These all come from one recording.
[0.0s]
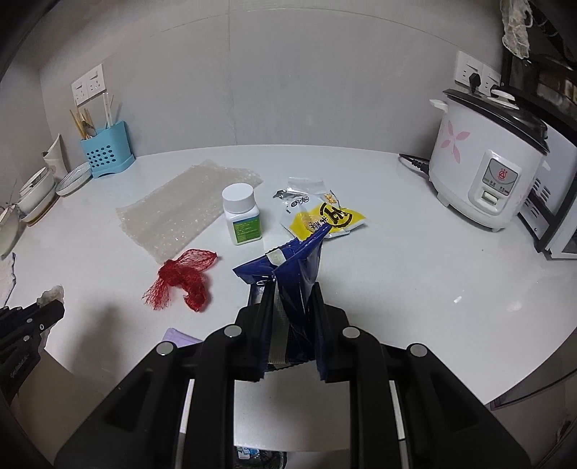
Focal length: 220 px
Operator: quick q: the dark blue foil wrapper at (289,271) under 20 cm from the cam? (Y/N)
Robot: Y
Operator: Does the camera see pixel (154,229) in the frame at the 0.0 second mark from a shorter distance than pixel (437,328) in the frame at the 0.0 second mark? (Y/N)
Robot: N
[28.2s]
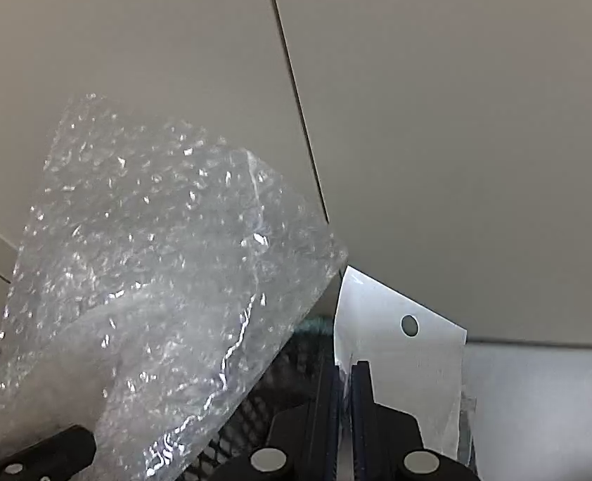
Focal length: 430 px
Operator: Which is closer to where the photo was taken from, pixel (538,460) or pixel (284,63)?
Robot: pixel (284,63)
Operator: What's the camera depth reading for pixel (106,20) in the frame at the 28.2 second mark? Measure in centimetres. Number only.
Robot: 17.8
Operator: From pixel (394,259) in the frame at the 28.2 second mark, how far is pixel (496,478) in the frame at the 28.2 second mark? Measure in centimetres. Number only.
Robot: 37.2
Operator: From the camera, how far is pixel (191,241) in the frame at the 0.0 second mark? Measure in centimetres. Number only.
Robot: 28.1
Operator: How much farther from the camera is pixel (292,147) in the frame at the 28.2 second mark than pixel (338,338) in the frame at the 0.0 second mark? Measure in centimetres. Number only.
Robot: 17.1
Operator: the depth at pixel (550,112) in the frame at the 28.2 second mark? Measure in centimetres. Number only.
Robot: 17.3
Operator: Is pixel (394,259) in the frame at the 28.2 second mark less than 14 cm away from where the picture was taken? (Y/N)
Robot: N
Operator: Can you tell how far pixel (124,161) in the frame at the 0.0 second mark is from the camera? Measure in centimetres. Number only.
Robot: 45.3
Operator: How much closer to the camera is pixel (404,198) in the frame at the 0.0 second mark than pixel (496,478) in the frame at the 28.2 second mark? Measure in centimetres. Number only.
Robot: 10.5
